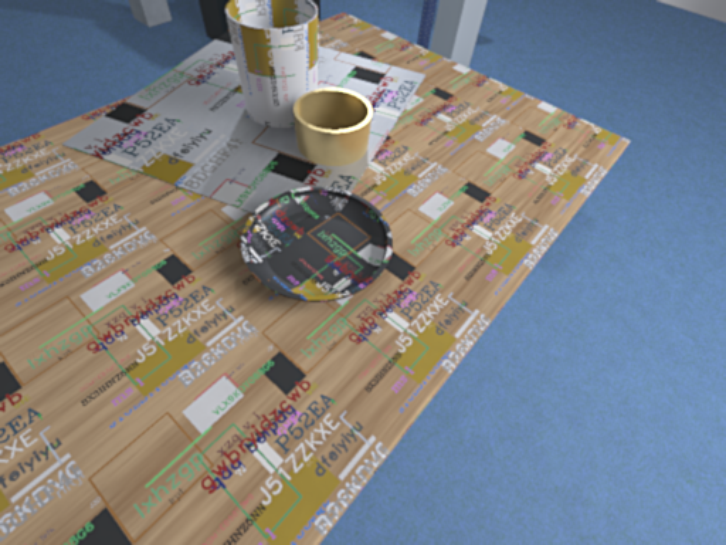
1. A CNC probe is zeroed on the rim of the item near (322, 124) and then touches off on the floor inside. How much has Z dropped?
About 0.045 m
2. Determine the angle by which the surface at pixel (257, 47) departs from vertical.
About 1°
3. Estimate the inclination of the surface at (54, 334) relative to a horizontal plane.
About 0°
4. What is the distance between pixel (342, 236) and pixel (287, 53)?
About 0.218 m
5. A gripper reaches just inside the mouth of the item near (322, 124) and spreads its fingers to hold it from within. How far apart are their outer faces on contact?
About 0.084 m
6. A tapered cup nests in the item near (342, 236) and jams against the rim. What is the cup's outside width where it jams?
About 0.135 m
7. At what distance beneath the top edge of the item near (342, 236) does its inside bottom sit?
About 0.014 m
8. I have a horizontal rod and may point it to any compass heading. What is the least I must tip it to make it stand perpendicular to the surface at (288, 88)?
About 2°
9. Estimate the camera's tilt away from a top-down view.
About 37°
